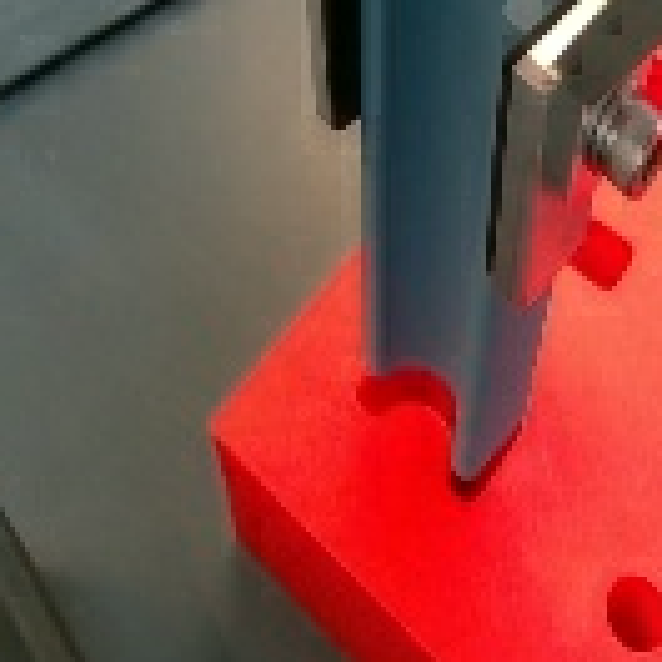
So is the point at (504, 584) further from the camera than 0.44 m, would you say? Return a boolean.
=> False
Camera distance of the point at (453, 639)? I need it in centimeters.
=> 18.6 cm
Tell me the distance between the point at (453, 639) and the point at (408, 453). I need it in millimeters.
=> 40 mm
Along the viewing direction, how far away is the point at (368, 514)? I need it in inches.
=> 8.0 in
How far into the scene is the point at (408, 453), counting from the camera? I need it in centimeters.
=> 21.1 cm
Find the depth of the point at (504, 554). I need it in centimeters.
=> 19.6 cm
